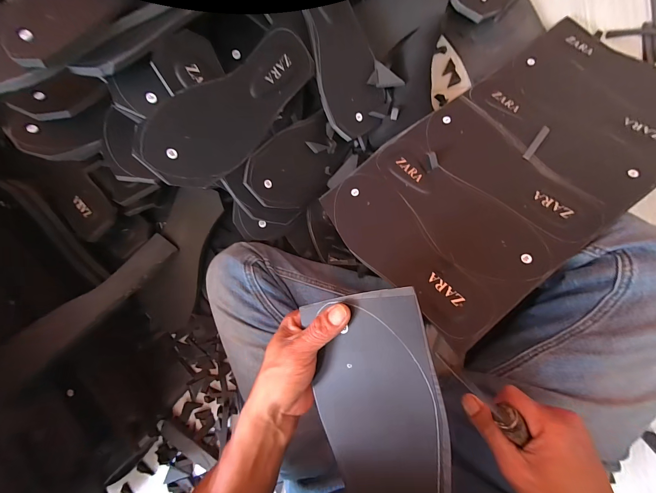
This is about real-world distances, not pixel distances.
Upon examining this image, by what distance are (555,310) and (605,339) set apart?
5.2 centimetres

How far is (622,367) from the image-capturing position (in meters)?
0.285

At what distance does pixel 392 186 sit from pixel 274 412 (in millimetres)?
304

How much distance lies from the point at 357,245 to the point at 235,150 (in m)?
0.203

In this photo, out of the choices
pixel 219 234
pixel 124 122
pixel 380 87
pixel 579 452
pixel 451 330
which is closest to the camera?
pixel 579 452

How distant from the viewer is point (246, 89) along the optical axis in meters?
0.362

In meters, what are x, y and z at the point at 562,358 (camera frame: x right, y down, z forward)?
(0.254, 0.121, 0.308)

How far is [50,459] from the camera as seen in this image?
371mm

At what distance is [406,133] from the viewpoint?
422 millimetres

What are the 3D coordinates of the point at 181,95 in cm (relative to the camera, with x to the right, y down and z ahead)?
(-16.7, -17.3, 32.6)

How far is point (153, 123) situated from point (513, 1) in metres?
0.600

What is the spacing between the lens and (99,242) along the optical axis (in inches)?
17.41

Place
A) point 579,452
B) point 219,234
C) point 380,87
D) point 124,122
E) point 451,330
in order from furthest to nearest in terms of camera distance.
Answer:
1. point 219,234
2. point 380,87
3. point 124,122
4. point 451,330
5. point 579,452

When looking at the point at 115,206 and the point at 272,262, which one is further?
the point at 115,206

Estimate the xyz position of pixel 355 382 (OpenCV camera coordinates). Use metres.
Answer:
(0.023, 0.113, 0.235)

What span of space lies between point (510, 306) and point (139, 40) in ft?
1.623

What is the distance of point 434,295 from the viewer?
32.7 cm

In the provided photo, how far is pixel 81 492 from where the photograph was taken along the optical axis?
386 millimetres

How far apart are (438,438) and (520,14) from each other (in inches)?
25.23

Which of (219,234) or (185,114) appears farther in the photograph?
(219,234)

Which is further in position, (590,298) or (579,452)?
(590,298)

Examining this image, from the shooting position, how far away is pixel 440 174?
0.387 metres

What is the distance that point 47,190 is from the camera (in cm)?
45.7
